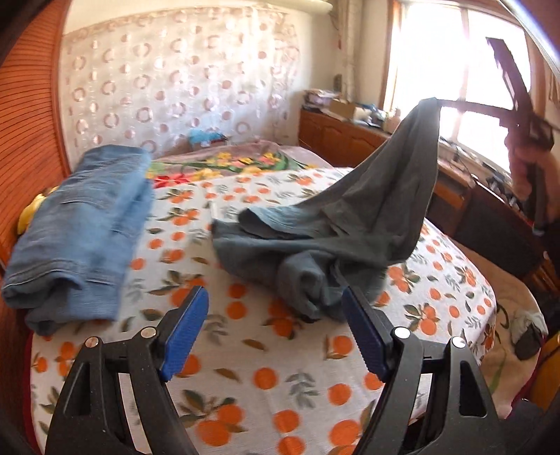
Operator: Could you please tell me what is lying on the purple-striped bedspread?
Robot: The bedspread isn't purple-striped; it's white with orange spots and leaves.
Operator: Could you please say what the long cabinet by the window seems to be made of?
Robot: It seems to be made of wood.
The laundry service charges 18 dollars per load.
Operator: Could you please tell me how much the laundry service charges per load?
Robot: 18 dollars
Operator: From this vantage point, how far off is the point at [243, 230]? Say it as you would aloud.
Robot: twenty-eight centimetres
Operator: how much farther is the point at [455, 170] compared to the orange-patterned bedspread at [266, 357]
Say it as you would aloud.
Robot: seventy-nine centimetres
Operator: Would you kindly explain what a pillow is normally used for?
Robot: A pillow is normally used to support the head while resting or sleeping.
